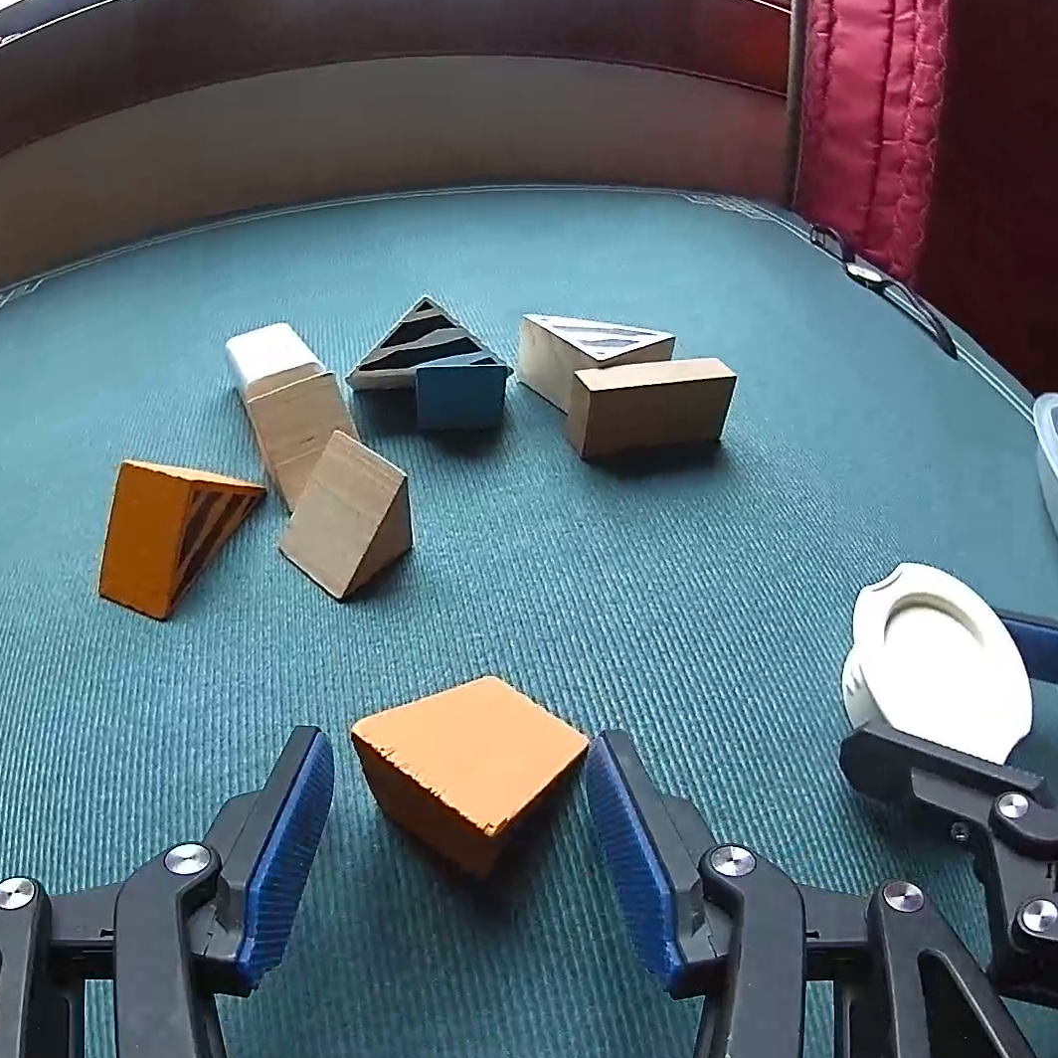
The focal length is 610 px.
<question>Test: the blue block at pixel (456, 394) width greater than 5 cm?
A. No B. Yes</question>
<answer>A.</answer>
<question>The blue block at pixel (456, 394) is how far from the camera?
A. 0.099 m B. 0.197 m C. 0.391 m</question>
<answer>B.</answer>
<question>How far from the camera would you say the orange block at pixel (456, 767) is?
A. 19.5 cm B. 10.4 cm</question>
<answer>B.</answer>
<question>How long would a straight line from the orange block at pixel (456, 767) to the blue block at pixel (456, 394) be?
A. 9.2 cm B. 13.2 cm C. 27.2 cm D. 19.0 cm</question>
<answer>B.</answer>
